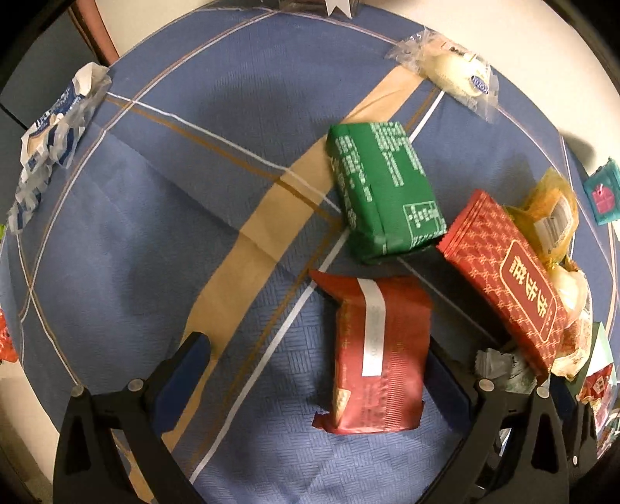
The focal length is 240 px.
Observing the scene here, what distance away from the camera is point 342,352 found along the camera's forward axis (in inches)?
3.52

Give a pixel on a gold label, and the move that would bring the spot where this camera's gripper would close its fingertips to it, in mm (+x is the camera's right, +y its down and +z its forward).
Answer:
(508, 279), offset (101, -28, -41)

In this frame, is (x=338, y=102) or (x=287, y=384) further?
(x=338, y=102)

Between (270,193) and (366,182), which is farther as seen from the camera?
(270,193)

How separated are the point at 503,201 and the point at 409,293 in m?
0.12

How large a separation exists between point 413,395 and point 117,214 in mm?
201

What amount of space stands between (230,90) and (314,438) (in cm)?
23.5

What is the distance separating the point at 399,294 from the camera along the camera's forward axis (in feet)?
0.31

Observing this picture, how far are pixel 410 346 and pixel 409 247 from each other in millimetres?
43

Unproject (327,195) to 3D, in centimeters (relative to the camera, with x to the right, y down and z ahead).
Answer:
(1.0, -3.7, 12.2)

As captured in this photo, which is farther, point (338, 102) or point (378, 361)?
point (338, 102)

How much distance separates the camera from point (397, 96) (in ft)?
0.46

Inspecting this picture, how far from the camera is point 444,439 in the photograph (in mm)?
101

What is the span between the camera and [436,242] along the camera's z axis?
4.07 inches

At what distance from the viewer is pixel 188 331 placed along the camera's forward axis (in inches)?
4.30

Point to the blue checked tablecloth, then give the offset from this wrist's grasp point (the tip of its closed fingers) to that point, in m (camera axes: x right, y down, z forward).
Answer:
[154,240], offset (-0.089, -0.049, -0.014)

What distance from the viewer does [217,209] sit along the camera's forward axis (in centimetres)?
12.0

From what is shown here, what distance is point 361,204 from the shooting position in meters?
0.10

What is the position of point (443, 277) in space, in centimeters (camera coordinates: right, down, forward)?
(7.6, 0.6, 11.8)
